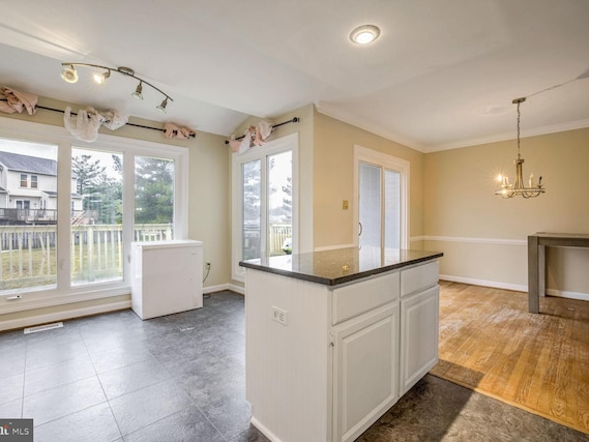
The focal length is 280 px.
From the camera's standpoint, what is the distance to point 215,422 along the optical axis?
5.56ft

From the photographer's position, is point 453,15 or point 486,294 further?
point 486,294

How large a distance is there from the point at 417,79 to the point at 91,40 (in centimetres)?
287

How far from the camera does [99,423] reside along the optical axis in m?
1.68

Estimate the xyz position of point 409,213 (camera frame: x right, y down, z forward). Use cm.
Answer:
(207, -13, 514)

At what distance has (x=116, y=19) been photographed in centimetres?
198

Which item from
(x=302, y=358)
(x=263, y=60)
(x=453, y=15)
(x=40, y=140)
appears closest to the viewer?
(x=302, y=358)

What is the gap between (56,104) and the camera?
3278 mm

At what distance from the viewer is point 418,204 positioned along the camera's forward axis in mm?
5489

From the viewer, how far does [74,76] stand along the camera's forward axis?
241 cm

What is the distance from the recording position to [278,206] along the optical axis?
160 inches

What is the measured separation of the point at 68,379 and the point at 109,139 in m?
2.79

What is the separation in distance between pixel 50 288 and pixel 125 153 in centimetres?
186

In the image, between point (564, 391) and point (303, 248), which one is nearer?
point (564, 391)

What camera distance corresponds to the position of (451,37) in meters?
2.14

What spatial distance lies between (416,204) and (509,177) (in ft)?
4.82

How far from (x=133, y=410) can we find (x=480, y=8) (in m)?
3.40

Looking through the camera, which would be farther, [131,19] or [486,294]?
[486,294]

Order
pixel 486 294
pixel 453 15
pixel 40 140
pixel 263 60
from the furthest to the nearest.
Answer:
pixel 486 294 → pixel 40 140 → pixel 263 60 → pixel 453 15

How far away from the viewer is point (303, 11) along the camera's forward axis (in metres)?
1.89

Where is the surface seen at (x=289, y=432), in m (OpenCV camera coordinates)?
(-0.03, 1.10, 1.49)

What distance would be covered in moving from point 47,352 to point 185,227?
216 cm

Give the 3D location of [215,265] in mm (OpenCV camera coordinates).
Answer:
(-1303, 737, 4712)
